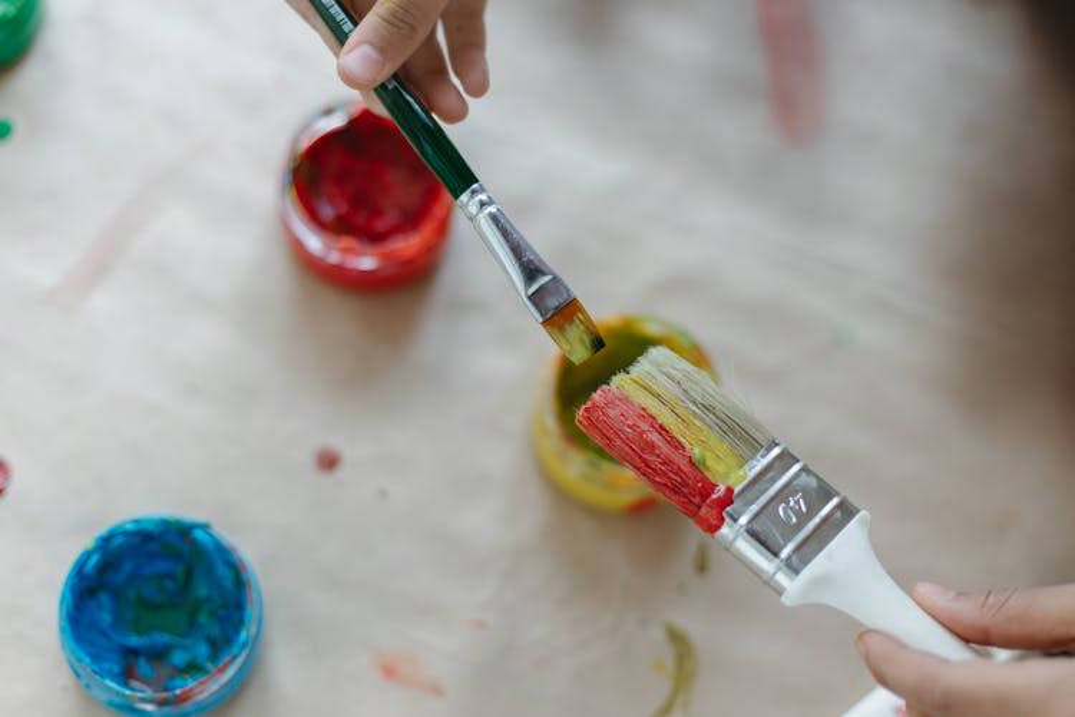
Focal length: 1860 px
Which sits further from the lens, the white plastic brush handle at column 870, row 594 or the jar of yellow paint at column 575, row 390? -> The jar of yellow paint.
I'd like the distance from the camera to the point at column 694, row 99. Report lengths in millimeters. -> 758 millimeters.
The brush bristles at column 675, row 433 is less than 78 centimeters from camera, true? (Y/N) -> Y.
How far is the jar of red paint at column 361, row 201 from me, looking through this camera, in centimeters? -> 71.8 centimeters.
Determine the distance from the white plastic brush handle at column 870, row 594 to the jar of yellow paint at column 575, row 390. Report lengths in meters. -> 0.177 meters.
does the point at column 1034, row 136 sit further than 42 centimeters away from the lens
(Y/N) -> Y.
